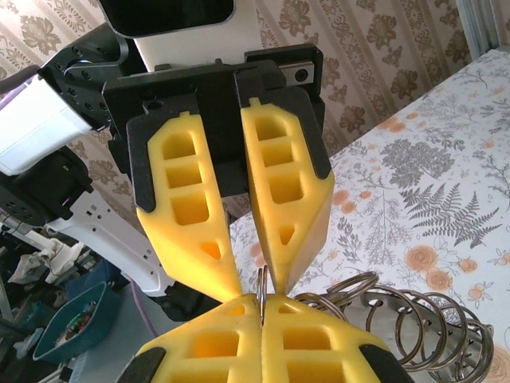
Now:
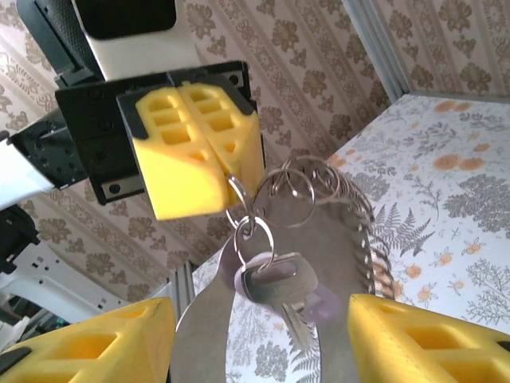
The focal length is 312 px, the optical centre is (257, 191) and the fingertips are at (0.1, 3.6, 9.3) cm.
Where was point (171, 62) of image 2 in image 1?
[227, 49]
